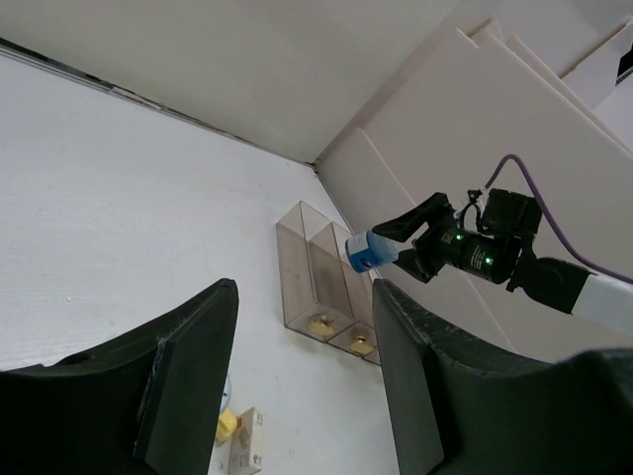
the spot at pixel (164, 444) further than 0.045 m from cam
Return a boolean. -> True
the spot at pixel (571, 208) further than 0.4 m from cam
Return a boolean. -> True
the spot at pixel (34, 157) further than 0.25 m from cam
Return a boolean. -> True
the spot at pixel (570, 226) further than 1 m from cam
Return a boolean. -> False
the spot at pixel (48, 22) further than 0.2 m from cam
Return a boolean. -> True
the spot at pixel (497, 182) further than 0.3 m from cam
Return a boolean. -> True
